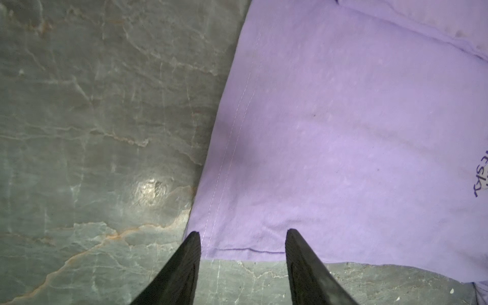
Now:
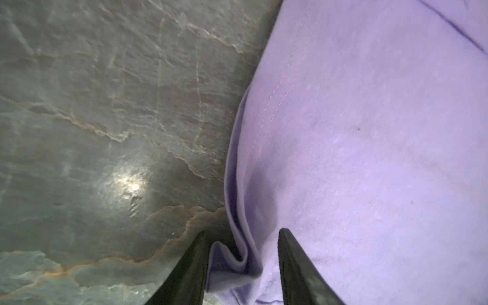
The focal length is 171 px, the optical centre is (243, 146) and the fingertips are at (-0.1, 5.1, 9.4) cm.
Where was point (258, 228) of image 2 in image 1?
[244, 197]
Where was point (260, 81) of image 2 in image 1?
[228, 93]
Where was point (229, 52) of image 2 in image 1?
[208, 76]
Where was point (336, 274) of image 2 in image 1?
[317, 232]
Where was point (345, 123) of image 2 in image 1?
[302, 113]
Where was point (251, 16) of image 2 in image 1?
[219, 49]
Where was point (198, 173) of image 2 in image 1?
[197, 162]
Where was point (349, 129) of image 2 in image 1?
[306, 116]
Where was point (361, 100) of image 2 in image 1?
[314, 93]
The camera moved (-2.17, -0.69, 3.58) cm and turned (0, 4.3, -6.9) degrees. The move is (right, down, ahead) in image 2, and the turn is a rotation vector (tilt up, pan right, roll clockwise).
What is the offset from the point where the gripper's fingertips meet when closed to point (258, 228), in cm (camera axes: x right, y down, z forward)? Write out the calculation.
Match in image 1: (244, 197)
Lens distortion: small
With the camera's turn undone = (244, 197) rotated by (0, -4.3, 6.9) degrees = (225, 196)
Shift in x = 225 − 258 = -33 px
Pixels from centre = 225 − 243 = -18 px
Depth = (focal length × move right − pixels from centre × move ahead) ÷ shift = (171 × (-2.17) − (-18) × 3.58) ÷ (-33) = (-371.07 − (-64.44)) ÷ (-33) = -306.63 ÷ (-33) = 9.3 cm
Right of the camera ≈ 0.8 cm
Down from the camera ≈ 4.2 cm
From the fingertips = (right, down, depth) − fingertips = (0.8, 4.2, 9.3) − (-0.1, 5.1, 9.4) = (0.9, -0.9, -0.1) cm
Is that point where the fingertips would close? yes
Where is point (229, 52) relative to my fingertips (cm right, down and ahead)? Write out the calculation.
Match in image 1: (208, 76)
Lens distortion: small
With the camera's turn undone = (208, 76) rotated by (0, -4.3, 6.9) degrees = (203, 70)
Shift in x = 203 − 229 = -26 px
Pixels from centre = 203 − 243 = -40 px
Depth = (focal length × move right − pixels from centre × move ahead) ÷ shift = (171 × (-2.17) − (-40) × 3.58) ÷ (-26) = (-371.07 − (-143.2)) ÷ (-26) = -227.87 ÷ (-26) = 8.8 cm
Right of the camera ≈ -0.7 cm
Down from the camera ≈ -4.5 cm
From the fingertips = (right, down, depth) − fingertips = (-0.7, -4.5, 8.8) − (-0.1, 5.1, 9.4) = (-0.6, -9.6, -0.6) cm
Is that point where the fingertips would close? no
